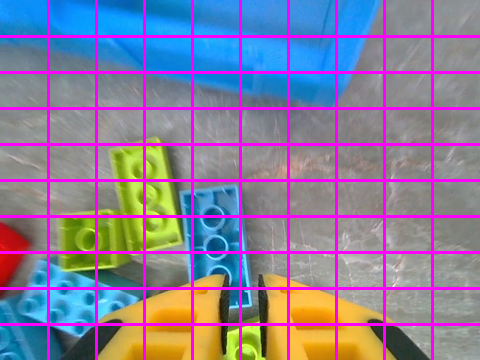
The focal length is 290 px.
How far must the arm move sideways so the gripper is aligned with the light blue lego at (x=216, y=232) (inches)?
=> 0.6 inches left.
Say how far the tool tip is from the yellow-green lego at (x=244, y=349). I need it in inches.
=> Roughly 3.7 inches.
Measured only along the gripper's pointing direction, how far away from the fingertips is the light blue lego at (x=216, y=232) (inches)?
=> Roughly 2.6 inches.
